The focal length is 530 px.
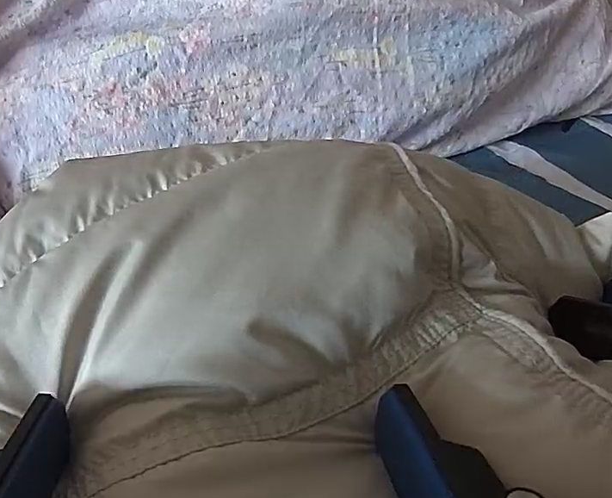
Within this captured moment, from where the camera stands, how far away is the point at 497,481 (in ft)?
0.267

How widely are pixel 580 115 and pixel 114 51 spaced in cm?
39.1

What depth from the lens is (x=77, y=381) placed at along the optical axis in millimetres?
108

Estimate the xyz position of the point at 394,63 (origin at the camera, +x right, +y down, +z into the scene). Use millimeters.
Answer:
(58, -116, 318)

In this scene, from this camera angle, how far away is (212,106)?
295mm

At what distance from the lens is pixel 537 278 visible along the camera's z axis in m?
0.161

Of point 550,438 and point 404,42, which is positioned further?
point 404,42

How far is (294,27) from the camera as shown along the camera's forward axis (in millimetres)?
290

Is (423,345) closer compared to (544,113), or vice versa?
(423,345)

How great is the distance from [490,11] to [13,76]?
0.318 metres

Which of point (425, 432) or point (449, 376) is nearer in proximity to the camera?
point (425, 432)

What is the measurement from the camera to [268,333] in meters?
0.114

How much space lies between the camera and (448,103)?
1.114 feet

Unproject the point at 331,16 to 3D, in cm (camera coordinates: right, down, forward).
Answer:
(1.9, -13.6, 29.2)

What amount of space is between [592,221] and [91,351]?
0.188 meters

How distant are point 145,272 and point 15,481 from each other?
5.7 centimetres

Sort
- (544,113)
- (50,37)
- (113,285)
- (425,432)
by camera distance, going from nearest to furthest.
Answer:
(425,432) → (113,285) → (50,37) → (544,113)

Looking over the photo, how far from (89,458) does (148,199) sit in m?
0.067

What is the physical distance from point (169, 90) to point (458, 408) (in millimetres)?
242

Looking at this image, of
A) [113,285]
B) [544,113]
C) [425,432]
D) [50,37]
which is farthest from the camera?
[544,113]

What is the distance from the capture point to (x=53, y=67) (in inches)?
10.87

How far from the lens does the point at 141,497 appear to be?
92 mm

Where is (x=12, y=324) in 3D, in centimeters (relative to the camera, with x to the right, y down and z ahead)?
(-7.1, 1.8, 11.5)
